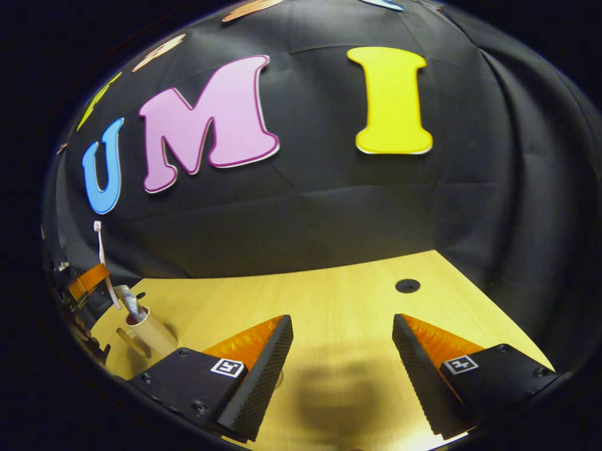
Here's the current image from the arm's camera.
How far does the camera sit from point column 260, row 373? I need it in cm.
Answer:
7.0 cm
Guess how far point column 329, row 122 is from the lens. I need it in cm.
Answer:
34.8 cm
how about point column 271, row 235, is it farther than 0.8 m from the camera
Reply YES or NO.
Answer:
NO
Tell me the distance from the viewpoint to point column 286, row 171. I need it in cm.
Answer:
40.1 cm
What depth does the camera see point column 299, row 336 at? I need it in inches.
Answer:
11.9 in
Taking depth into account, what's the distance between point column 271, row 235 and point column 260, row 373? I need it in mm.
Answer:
415 mm
